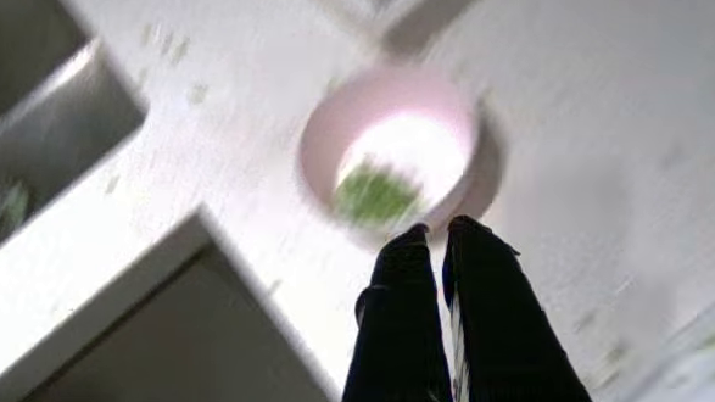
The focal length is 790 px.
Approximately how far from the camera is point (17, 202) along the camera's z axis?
95.3 cm

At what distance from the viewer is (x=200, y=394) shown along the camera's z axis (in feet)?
2.539

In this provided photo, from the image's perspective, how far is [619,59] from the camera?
527 millimetres

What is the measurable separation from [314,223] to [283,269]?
3.9cm

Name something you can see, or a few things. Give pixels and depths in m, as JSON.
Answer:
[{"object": "bowl", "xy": [391, 141], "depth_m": 0.556}]

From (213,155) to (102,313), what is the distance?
146 millimetres

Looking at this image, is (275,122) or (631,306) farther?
(275,122)

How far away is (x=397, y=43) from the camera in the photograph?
0.568 meters

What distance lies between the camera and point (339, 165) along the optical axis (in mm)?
553

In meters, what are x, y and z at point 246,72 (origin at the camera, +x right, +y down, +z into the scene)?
(-0.086, -0.096, 0.631)

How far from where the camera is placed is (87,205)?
2.049 feet

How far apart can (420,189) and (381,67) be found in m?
0.084

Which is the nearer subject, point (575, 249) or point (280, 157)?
point (575, 249)

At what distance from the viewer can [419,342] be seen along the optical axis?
4.06 inches

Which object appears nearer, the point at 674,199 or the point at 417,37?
the point at 674,199

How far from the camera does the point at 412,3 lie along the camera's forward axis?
55.5 cm

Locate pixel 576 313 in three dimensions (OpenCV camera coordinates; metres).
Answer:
(0.129, 0.068, 0.458)

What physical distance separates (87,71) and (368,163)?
581 millimetres
